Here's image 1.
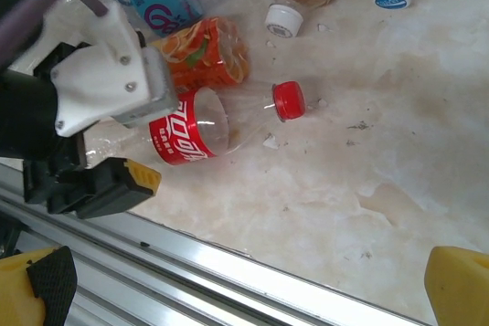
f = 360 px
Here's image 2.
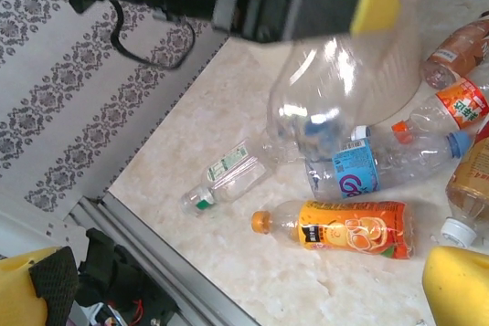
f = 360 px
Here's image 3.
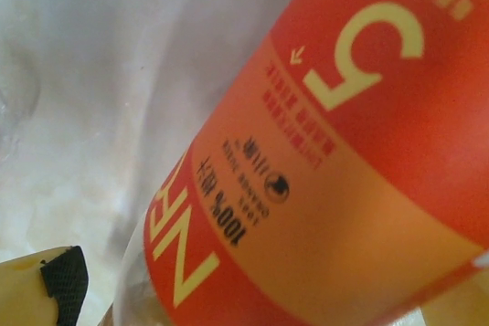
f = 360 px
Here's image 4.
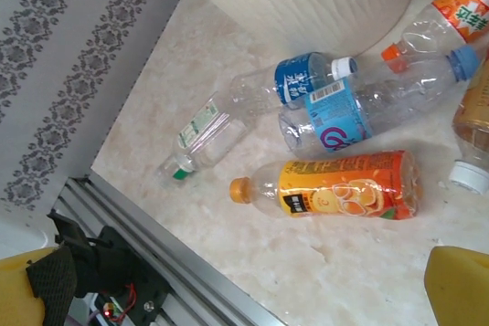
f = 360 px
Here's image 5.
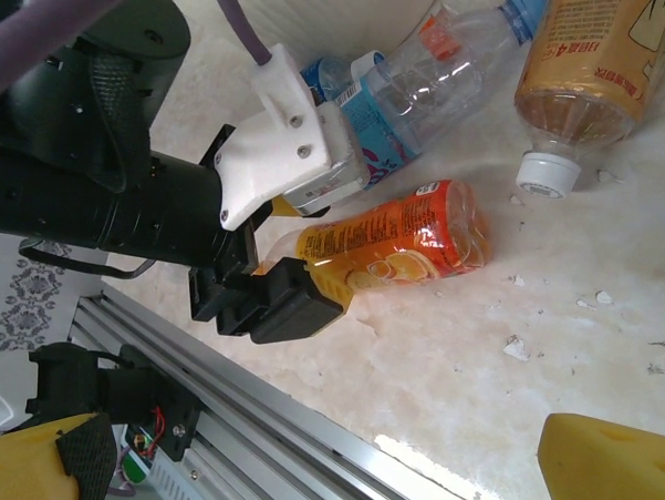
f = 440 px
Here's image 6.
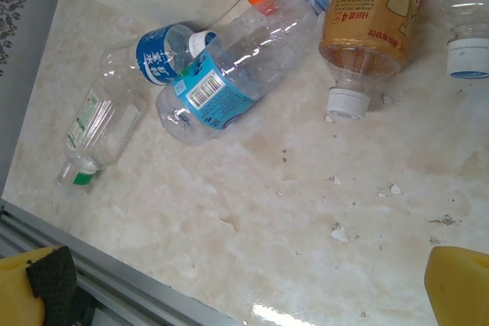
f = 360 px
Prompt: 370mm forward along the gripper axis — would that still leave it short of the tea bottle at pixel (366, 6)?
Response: No

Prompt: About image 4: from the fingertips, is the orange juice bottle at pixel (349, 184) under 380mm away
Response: Yes

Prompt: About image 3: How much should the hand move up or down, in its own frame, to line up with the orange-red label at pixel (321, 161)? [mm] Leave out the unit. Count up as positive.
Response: 47

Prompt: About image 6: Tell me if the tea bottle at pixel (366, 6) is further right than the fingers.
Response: Yes

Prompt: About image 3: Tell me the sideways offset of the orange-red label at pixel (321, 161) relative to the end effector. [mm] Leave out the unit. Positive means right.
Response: 9

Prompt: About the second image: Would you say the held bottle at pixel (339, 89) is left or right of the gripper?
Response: right

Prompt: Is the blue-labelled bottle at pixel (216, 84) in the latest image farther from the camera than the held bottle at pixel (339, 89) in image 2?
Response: Yes

